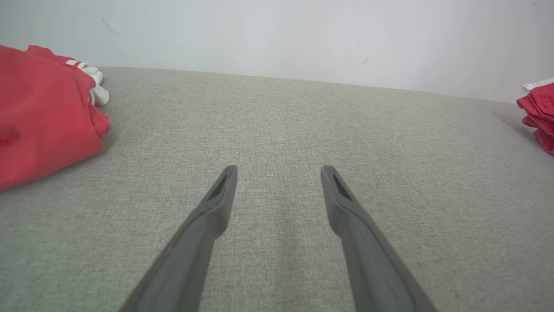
How far from the surface at <323, 32> is the surface at <197, 186>, in inches? Number only. 17.1
Please report the distance between the lens and the surface at <327, 80>. I need it in inches. Number only. 20.6
How far off is the surface at <323, 32> from whoever took this picture, in inches? Number only. 17.7
